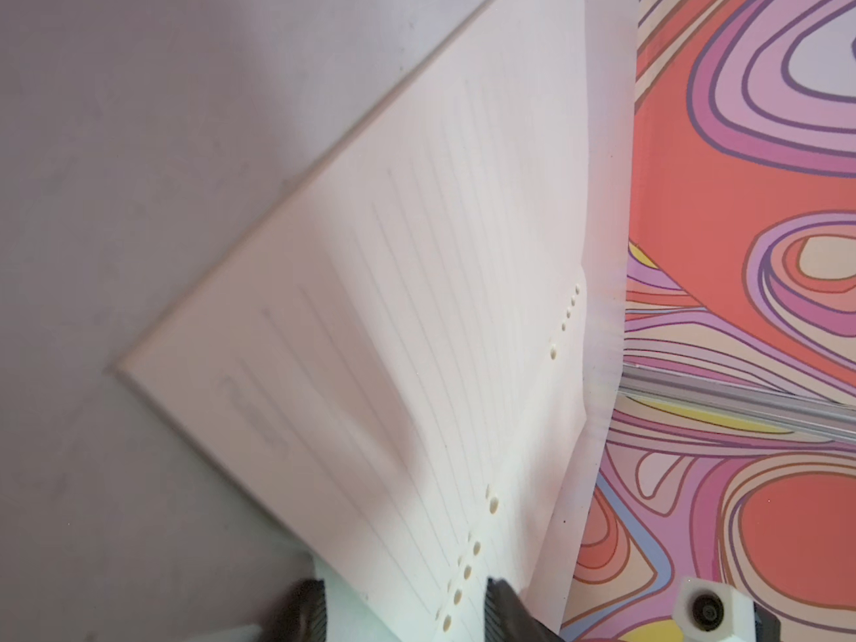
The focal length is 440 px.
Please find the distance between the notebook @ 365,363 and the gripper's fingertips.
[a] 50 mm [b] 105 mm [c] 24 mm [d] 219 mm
a
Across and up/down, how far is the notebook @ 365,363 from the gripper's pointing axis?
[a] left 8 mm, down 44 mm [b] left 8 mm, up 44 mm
b
